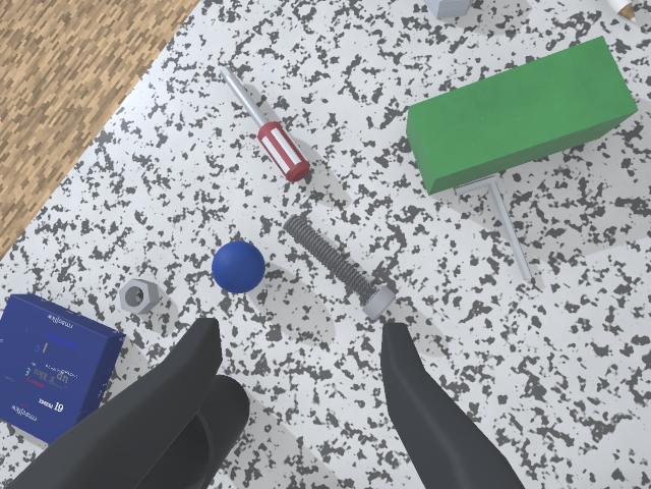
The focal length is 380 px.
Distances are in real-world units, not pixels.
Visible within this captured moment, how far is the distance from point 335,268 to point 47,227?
0.269m

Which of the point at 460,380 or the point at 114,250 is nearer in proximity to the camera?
the point at 460,380

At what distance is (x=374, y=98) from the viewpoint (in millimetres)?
306

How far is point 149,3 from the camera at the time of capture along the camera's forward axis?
139.9 cm

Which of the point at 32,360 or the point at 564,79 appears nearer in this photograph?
the point at 564,79

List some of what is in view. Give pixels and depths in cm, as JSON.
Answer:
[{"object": "nut", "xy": [131, 296], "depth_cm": 31.4}, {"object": "bolt", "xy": [340, 267], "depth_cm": 27.7}, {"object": "screwdriver", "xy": [272, 134], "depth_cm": 29.2}, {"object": "hex key", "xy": [504, 219], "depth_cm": 27.3}, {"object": "block", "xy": [518, 115], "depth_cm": 24.3}, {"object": "cup", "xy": [192, 443], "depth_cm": 28.0}]

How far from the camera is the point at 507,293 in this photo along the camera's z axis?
27.2cm

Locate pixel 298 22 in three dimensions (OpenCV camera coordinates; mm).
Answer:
(-23, -191, 326)

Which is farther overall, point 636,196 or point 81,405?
point 81,405

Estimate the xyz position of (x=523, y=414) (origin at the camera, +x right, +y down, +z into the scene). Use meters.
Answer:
(0.137, 0.117, 0.261)

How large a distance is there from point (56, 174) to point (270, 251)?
144.4cm

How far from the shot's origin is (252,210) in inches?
12.27

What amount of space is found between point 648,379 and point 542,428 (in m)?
0.076

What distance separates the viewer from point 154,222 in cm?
32.5

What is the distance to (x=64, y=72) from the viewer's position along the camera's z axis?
142.3 cm

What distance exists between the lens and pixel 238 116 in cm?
32.4

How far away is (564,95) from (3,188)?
178.8 cm

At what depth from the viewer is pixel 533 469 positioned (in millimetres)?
256
